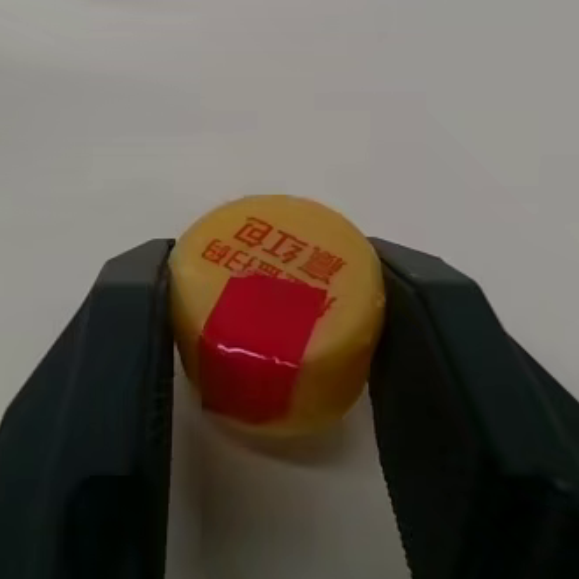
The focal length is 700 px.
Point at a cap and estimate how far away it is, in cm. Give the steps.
Location: (276, 313)
Edge pixels: (277, 195), (277, 434)
Apparent size = 434 - 195 = 239 px
Actual size ≈ 3.0 cm
Depth = focal length * actual size / apparent size = 700 * 3.0 / 239 = 8.8 cm
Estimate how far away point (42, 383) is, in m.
0.067
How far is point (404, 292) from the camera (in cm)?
8.0
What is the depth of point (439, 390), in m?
0.069
